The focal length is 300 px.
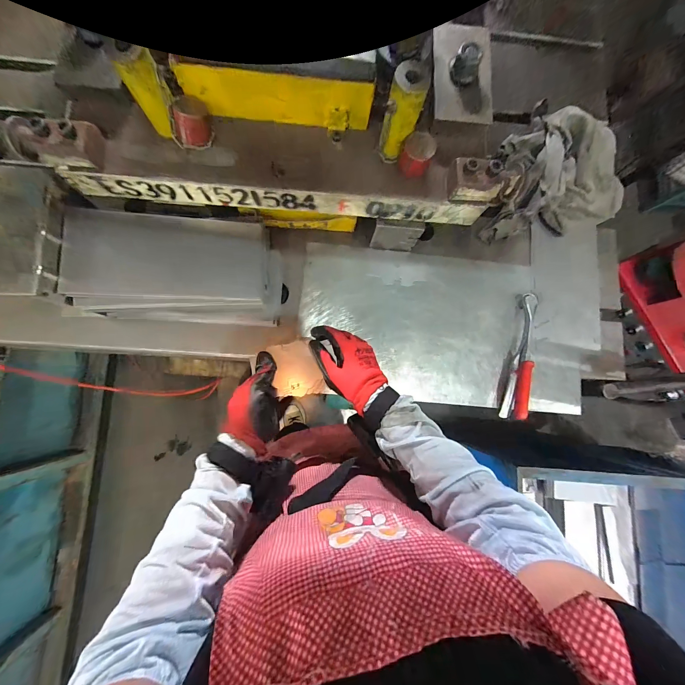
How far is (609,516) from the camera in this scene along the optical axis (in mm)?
1117

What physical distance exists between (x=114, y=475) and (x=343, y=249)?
1570mm

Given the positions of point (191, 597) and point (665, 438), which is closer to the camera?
point (191, 597)

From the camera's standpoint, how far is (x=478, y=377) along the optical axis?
511 mm

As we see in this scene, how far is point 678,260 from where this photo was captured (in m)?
0.75

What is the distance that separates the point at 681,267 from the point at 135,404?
202.2 cm

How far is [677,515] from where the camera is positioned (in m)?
1.08

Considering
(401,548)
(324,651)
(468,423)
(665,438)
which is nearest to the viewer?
(324,651)

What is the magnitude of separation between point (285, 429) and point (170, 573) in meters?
0.96

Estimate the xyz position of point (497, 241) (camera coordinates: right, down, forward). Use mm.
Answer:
(284, -184, 543)

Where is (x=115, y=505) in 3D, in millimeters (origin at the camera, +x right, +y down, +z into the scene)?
(-1041, 749, 1361)

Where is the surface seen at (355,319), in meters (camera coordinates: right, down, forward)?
(0.022, -0.039, 0.514)

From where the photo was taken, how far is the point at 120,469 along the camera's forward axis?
4.550 ft

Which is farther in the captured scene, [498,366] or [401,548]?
[498,366]

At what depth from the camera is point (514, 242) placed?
1.805 ft

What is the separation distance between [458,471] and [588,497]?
1.20 m

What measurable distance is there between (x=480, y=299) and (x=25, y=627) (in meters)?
1.80

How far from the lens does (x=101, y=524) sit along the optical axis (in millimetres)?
1315

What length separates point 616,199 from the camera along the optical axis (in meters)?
0.54

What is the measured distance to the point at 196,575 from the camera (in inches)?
11.08

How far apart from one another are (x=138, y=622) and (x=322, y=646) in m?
0.21

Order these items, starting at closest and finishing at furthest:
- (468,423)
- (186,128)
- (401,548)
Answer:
(401,548)
(186,128)
(468,423)

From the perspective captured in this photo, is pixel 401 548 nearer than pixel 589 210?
Yes
